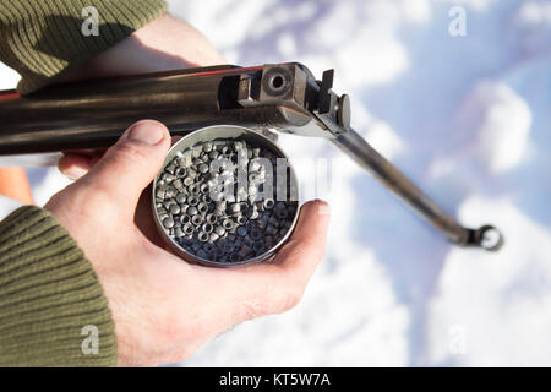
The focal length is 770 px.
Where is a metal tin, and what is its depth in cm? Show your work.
Position in the image: (232, 136)
Opposite edges: (217, 266), (230, 125)
Size in pixels = sqrt((230 - 217)^2 + (266 - 125)^2) = 142 px
True size ≈ 6.1 cm
Depth = focal length * true size / size in pixels = 770 * 6.1 / 142 = 33.1 cm
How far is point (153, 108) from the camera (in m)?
0.325
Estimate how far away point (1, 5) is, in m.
0.346
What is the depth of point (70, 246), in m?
0.278
